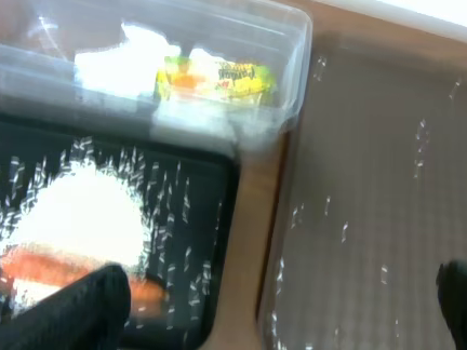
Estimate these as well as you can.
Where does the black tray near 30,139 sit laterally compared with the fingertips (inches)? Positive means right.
-9.6

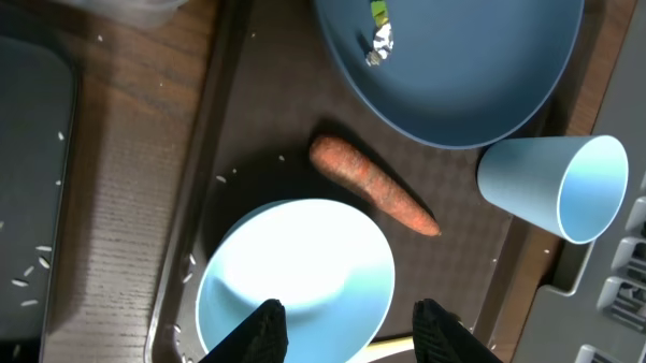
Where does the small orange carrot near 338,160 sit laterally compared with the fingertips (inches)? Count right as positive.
-0.2

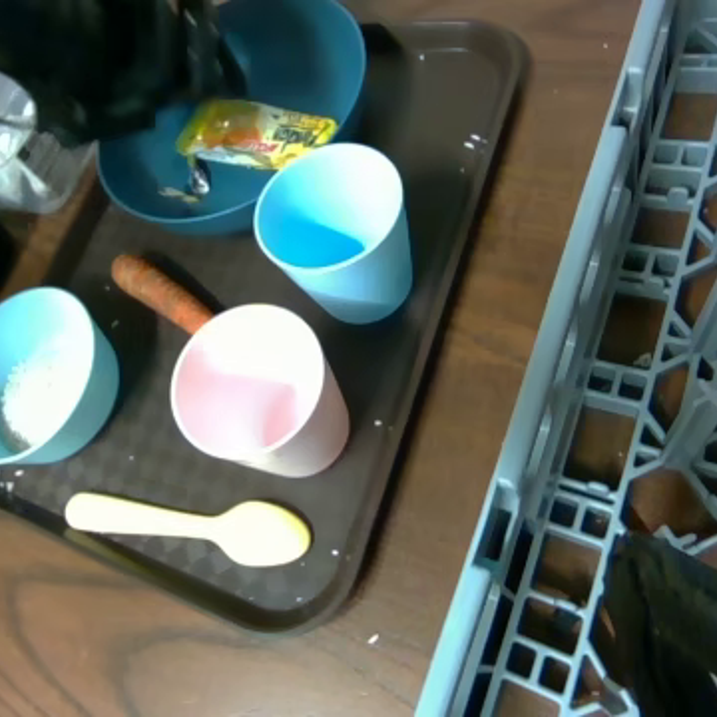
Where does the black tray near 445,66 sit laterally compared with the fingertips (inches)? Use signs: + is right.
4.4

